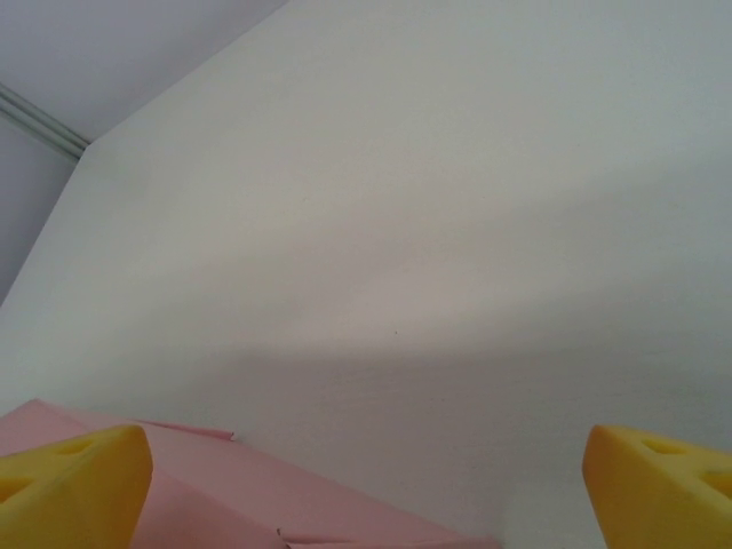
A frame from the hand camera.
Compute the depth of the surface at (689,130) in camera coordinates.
approx. 17.9 cm
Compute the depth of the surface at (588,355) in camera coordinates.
approx. 16.3 cm
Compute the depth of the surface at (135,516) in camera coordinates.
approx. 8.9 cm
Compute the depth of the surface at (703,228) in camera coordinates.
approx. 16.0 cm
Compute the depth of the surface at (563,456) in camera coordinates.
approx. 15.2 cm
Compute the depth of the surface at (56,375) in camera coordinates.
approx. 41.7 cm
